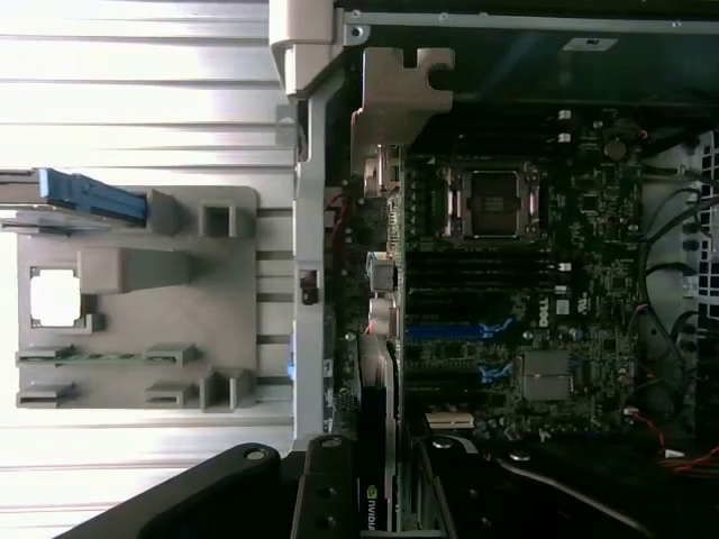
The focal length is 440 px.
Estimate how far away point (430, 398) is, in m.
0.407
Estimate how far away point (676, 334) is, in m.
0.409
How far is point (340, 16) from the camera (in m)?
0.248
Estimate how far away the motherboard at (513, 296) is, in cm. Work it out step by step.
Actual size ≈ 26.2 cm
Edges: (510, 439), (517, 155)
Apparent size = √((517 − 510)² + (439 − 155)²) = 284 px
Depth = focal length × actual size ÷ apparent size = 440 × 26.2 ÷ 284 = 40.6 cm
